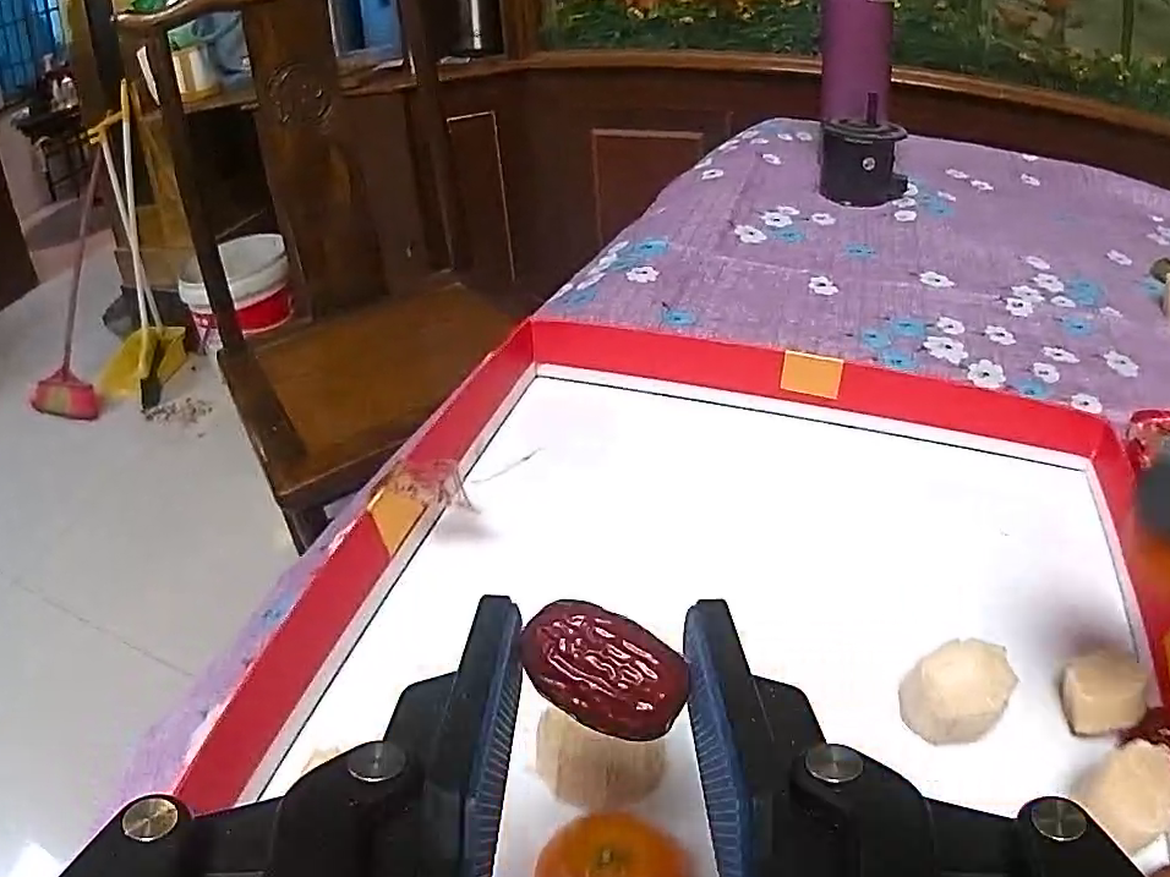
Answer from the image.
If both were identical tools, which would look larger to this wrist camera, the purple bottle @ x=856, y=12 or the wrinkled red date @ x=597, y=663?
the wrinkled red date

If a card slides sideways across the lens and the purple bottle @ x=856, y=12 is still visible after the wrinkled red date is hidden, which side did the card come from, right or left?
left

When a scanner sweeps this picture from top to bottom, does it reach the purple bottle @ x=856, y=12 earlier than the wrinkled red date?
yes

If you cut out the wrinkled red date and the purple bottle @ x=856, y=12 and pasted them in a row keeping their left-to-right order, which would be leftmost, the purple bottle @ x=856, y=12 or the wrinkled red date?
the wrinkled red date

Which would a lidar pulse from the camera bounce back from sooner: the purple bottle @ x=856, y=12 or the wrinkled red date?
the wrinkled red date

